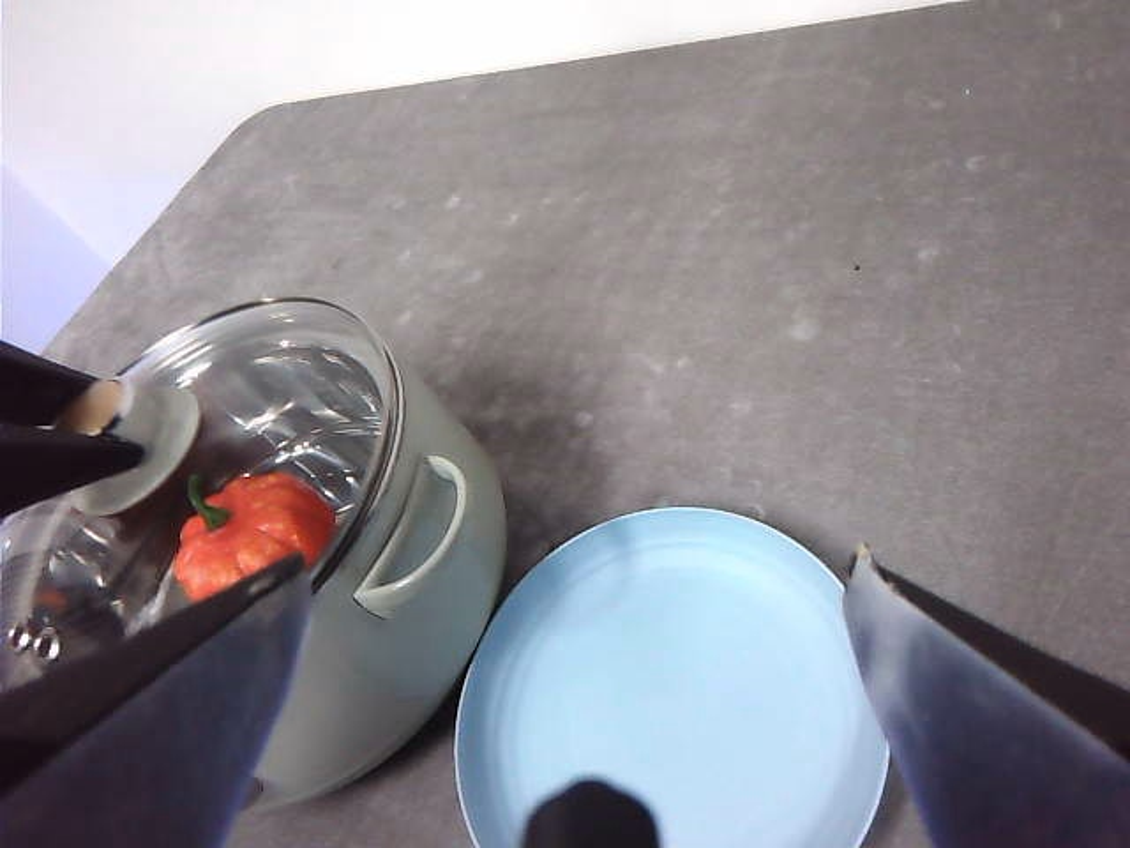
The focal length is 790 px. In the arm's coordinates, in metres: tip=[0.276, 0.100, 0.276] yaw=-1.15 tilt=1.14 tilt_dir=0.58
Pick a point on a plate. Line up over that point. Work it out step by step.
Plate: at (671, 688)
Going straight down, the gripper lands: below the picture
Offset right in the picture ≈ -0.034 m
Offset up in the picture ≈ 0.094 m
Picture right, in the arm's axes = (cos(yaw), sin(yaw)) = (cos(-1.15), sin(-1.15)) = (0.408, -0.913)
Picture up, in the arm's axes = (-sin(yaw), cos(yaw)) = (0.913, 0.408)
Move = offset right × picture right + offset up × picture up = -0.034 × (0.408, -0.913) + 0.094 × (0.913, 0.408) = (0.072, 0.069) m
New position = tip + move = (0.276, 0.100) + (0.072, 0.069) = (0.348, 0.169) m
Length of the move = √(0.072² + 0.069²) = 0.100 m
Lined up before moving (within 0.02 m)? 0.100 ≥ 0.02, so no
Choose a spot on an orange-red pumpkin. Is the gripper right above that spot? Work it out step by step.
Orange-red pumpkin: at (256, 530)
Going straight down, the gripper lands: below the picture
Offset right in the picture ≈ -0.220 m
Offset up in the picture ≈ 0.159 m
Picture right, in the arm's axes = (cos(yaw), sin(yaw)) = (cos(-1.15), sin(-1.15)) = (0.408, -0.913)
Picture up, in the arm's axes = (-sin(yaw), cos(yaw)) = (0.913, 0.408)
Move = offset right × picture right + offset up × picture up = -0.220 × (0.408, -0.913) + 0.159 × (0.913, 0.408) = (0.055, 0.266) m
New position = tip + move = (0.276, 0.100) + (0.055, 0.266) = (0.331, 0.366) m
Length of the move = √(0.055² + 0.266²) = 0.272 m
Lined up (within 0.02 m)? 0.272 ≥ 0.02, so no
